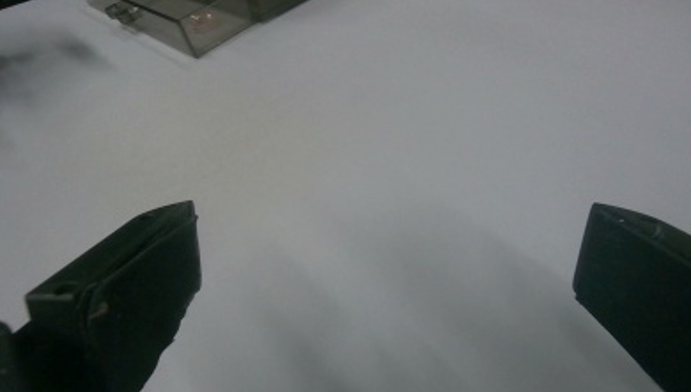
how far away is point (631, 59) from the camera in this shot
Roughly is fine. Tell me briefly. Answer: Depth: 240 mm.
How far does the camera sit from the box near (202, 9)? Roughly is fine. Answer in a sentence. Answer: It's 297 mm away.
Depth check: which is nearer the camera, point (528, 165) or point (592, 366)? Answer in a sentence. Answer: Point (592, 366) is in front.
